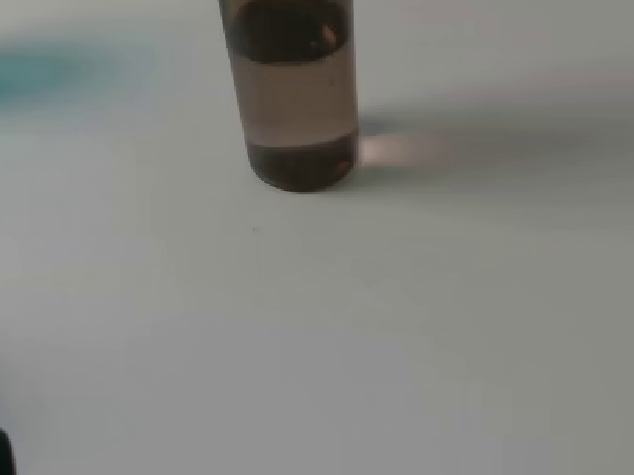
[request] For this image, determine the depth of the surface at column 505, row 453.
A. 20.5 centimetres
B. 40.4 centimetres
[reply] B.
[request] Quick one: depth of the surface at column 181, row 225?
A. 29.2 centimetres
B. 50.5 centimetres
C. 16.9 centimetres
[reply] B.
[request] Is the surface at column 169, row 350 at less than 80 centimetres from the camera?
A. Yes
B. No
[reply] A.
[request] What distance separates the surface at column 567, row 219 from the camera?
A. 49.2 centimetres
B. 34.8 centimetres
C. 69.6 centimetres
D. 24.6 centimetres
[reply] A.
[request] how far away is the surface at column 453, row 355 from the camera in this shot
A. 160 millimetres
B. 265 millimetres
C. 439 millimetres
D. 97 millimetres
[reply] C.
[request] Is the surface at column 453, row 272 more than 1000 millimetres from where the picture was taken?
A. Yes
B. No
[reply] B.
